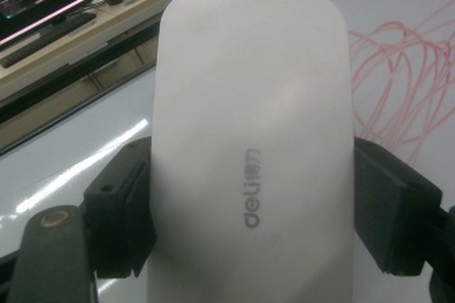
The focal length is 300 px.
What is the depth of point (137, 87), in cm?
14.9
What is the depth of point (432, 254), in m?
0.068
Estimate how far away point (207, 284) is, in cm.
8.6
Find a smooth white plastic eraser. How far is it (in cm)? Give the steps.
Location: (253, 190)
Edges: (152, 145), (352, 145)
Size in the image = 352 - 152 = 200 px
Actual size ≈ 5.9 cm
Depth = focal length × actual size / size in the image = 300 × 5.9 / 200 = 8.8 cm
